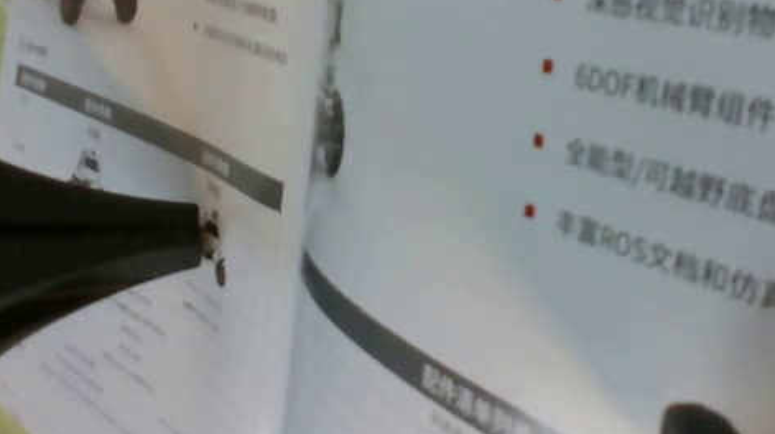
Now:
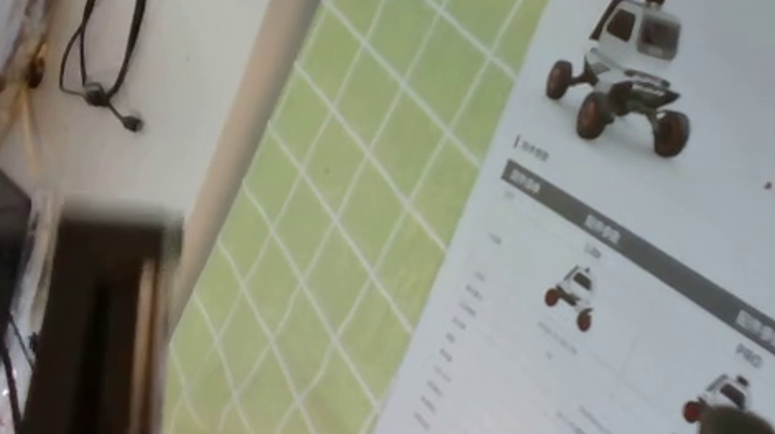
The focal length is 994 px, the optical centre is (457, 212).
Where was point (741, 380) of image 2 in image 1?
[214, 214]
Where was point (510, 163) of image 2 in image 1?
[20, 67]
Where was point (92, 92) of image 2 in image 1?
out of view
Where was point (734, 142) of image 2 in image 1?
out of view
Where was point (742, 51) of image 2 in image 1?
out of view
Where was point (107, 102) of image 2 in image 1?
out of view
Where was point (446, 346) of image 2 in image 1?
hidden
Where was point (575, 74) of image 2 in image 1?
out of view
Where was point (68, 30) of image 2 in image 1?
out of view
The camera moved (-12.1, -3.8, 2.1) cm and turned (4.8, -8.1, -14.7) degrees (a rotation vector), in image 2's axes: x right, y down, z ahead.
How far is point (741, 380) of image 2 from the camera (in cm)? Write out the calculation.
In image 1: (214, 214)
Lens distortion: small
With the camera's turn undone = (214, 214) rotated by (-4.8, 8.1, 14.7) degrees = (354, 253)
Shift in x = 354 - 741 = -387 px
Pixels from centre = 354 - 457 = -103 px
Depth = (focal length · move right - pixels from centre · move ahead) / shift = (994 · (-12.1) - (-103) · 2.1) / (-387) = (-12027.4 - (-216.3)) / (-387) = -11811.1 / (-387) = 30.5 cm
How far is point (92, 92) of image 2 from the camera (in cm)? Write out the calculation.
In image 1: out of view, so can't triangulate
Depth ≈ 78.9 cm
